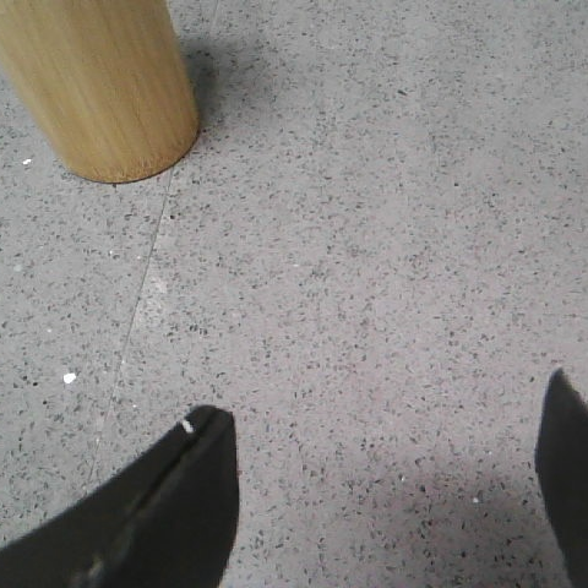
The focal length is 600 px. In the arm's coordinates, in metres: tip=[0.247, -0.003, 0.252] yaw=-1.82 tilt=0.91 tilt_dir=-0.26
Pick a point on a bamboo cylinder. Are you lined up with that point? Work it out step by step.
Bamboo cylinder: pixel (94, 81)
Where the gripper would land if lowered straight down: (386, 552)
Gap right in the picture ~ -0.122 m
Gap up in the picture ~ 0.180 m
Picture right, in the arm's axes = (cos(yaw), sin(yaw)) = (cos(-1.82), sin(-1.82)) = (-0.247, -0.969)
Picture up, in the arm's axes = (-sin(yaw), cos(yaw)) = (0.969, -0.247)
Move = gap right * picture right + gap up * picture up = -0.122 * (-0.247, -0.969) + 0.180 * (0.969, -0.247) = (0.205, 0.074) m
Target = tip + move = (0.247, -0.003) + (0.205, 0.074) = (0.452, 0.071) m
Distance to move = sqrt(0.205**2 + 0.074**2) = 0.218 m
Lined up (within 0.02 m)? 0.218 >= 0.02, so no
